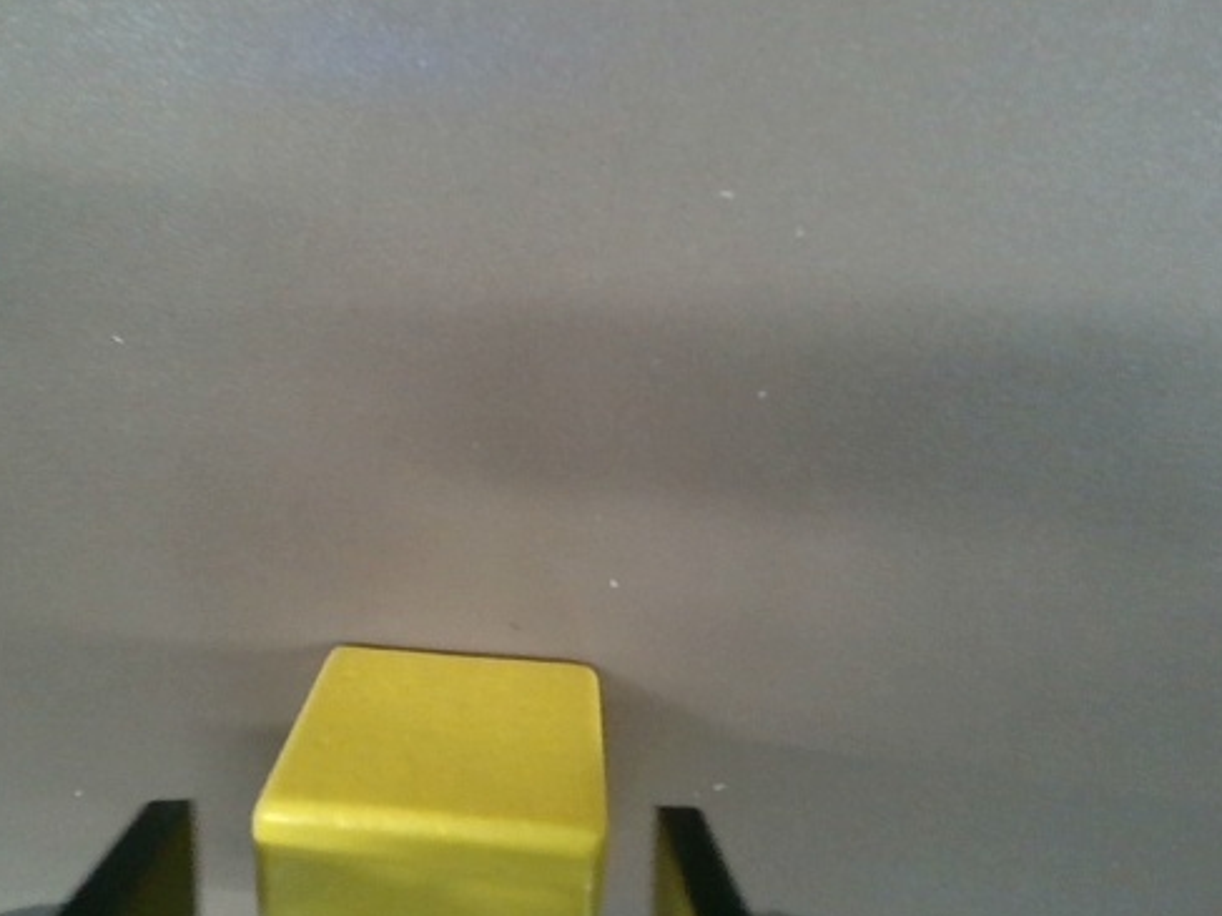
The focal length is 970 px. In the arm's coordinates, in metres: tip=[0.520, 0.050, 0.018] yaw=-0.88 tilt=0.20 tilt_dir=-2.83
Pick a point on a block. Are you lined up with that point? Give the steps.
Block: at (432, 889)
Where the gripper would land: (431, 846)
Offset right in the picture ≈ 0.004 m
Offset up in the picture ≈ 0.011 m, ignoring height (the point only appears below the landing spot because of the viewpoint)
Picture right, in the arm's axes = (cos(yaw), sin(yaw)) = (cos(-0.88), sin(-0.88)) = (0.637, -0.771)
Picture up, in the arm's axes = (-sin(yaw), cos(yaw)) = (0.771, 0.637)
Move = offset right × picture right + offset up × picture up = 0.004 × (0.637, -0.771) + 0.011 × (0.771, 0.637) = (0.011, 0.004) m
New position = tip + move = (0.520, 0.050) + (0.011, 0.004) = (0.531, 0.054) m
Length of the move = √(0.011² + 0.004²) = 0.012 m
Lined up (within 0.02 m)? 0.012 < 0.02, so yes
